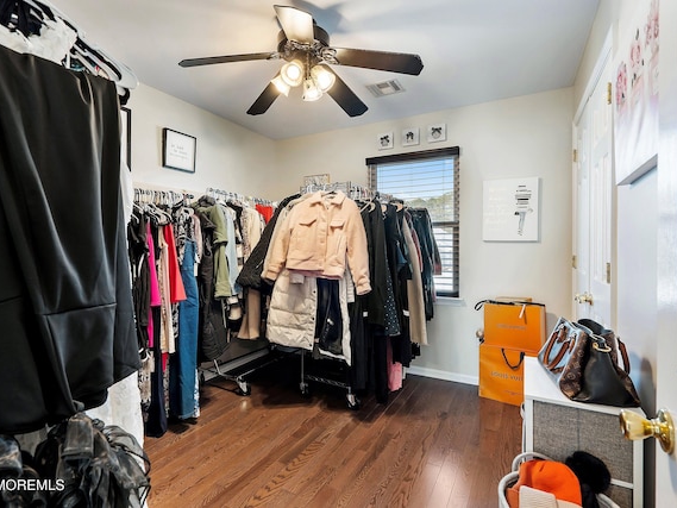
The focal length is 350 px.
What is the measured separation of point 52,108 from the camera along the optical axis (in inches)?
25.7

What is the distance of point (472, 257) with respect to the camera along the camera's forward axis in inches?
124

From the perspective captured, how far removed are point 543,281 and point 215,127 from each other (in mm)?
3158

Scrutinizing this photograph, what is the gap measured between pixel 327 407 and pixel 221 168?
7.77 feet

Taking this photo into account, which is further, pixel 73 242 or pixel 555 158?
pixel 555 158

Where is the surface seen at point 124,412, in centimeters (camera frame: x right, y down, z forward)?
(-51, 38, 83)

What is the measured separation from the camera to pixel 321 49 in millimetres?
1895

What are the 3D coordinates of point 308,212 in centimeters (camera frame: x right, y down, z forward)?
(-21, -29, 243)

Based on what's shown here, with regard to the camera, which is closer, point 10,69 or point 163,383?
point 10,69

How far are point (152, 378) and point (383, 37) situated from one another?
249 cm

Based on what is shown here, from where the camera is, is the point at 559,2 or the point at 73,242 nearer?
the point at 73,242

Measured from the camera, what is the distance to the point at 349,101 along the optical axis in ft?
7.30

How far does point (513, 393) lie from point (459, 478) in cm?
113

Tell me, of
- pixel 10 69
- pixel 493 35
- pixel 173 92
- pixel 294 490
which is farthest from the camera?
pixel 173 92

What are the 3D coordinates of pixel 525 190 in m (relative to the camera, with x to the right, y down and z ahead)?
(1.50, -0.51, 2.92)

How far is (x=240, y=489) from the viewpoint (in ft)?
5.68

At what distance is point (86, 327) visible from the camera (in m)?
0.66

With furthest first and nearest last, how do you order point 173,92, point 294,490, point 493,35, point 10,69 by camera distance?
point 173,92 > point 493,35 > point 294,490 > point 10,69

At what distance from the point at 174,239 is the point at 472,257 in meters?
2.40

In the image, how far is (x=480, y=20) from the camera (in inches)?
78.2

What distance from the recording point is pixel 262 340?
12.2 feet

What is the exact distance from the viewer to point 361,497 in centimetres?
170

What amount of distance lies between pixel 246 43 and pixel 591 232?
2.28 meters
